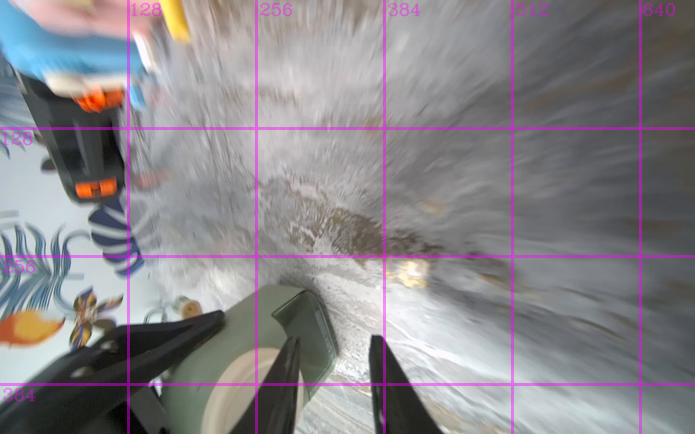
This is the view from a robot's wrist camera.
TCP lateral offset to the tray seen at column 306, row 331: 0.8 inches left
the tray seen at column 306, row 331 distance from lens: 5.9 inches
